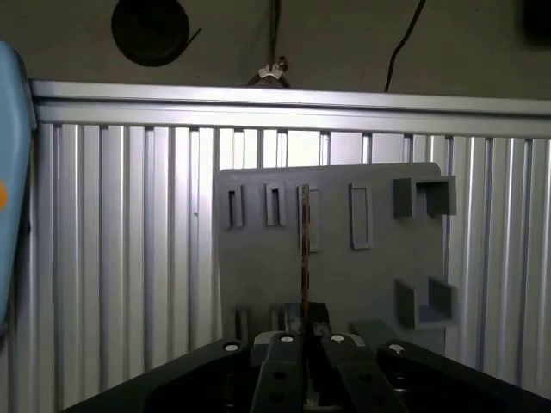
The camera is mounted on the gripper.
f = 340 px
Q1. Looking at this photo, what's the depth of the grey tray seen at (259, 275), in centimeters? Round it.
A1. Roughly 30 cm from the viewpoint.

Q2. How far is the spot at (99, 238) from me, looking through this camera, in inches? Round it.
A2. Around 12 in.

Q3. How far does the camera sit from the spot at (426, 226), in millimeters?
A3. It's about 313 mm away.

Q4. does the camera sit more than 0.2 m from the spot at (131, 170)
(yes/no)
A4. Yes

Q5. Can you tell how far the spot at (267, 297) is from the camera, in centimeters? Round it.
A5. That's 31 cm.

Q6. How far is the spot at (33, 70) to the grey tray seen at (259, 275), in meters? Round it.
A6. 1.19 m or so.

